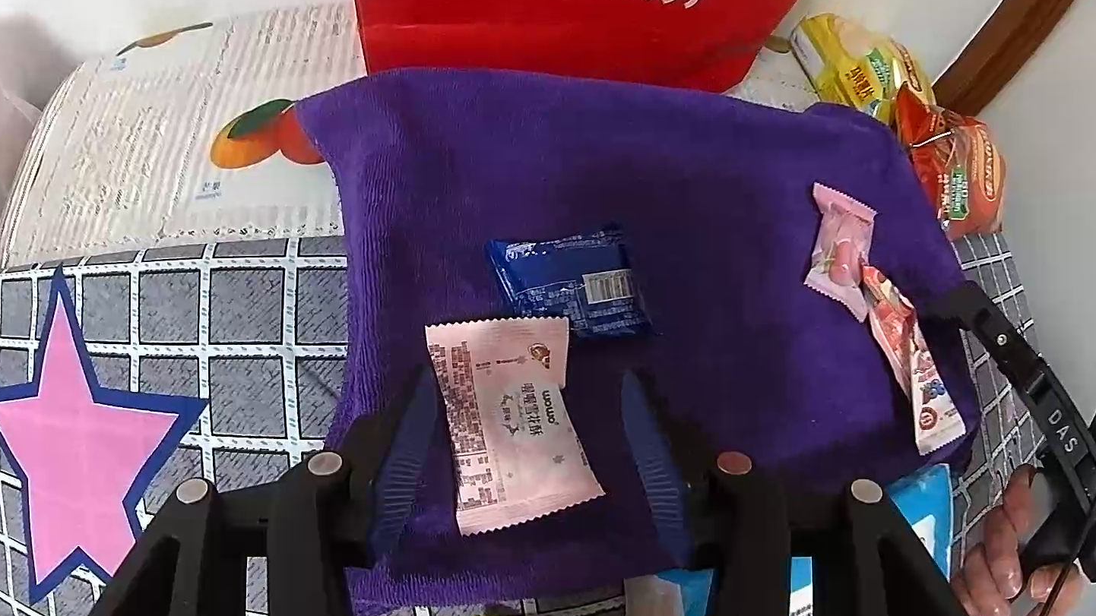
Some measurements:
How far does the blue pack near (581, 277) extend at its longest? 54mm
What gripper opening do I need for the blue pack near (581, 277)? 38mm
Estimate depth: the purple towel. 198mm
